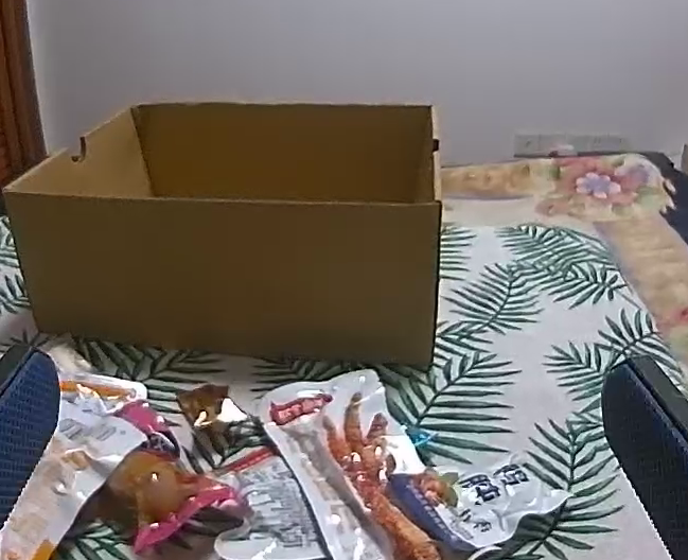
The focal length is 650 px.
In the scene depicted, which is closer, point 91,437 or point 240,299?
point 91,437

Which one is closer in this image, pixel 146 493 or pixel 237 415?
pixel 146 493

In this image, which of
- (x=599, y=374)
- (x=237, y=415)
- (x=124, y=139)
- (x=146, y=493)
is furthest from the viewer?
(x=124, y=139)

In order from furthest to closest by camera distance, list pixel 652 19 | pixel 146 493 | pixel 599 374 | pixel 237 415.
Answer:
pixel 652 19
pixel 599 374
pixel 237 415
pixel 146 493

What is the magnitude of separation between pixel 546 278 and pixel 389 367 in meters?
0.183

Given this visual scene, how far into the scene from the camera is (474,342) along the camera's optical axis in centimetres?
47.8

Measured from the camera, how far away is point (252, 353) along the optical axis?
0.465 m

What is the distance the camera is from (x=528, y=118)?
2211 mm

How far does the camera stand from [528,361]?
452mm

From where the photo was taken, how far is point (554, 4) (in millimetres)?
1994

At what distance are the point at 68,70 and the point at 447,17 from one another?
1.452 meters

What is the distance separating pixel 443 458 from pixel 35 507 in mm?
228

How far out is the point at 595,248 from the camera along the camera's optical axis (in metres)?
0.591

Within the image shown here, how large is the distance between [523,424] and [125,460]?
0.774 feet

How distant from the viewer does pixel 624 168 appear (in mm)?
1429

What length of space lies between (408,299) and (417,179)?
0.226 metres

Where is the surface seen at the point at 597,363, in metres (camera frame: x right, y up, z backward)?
(0.181, -0.065, -0.444)

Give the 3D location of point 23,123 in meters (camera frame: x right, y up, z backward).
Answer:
(-0.755, 0.344, -1.370)

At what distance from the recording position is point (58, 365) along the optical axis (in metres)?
0.429

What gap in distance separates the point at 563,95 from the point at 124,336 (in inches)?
80.55

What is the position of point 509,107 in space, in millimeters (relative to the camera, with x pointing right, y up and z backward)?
(589, 596, -2198)

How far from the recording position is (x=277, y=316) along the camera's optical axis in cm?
44.5
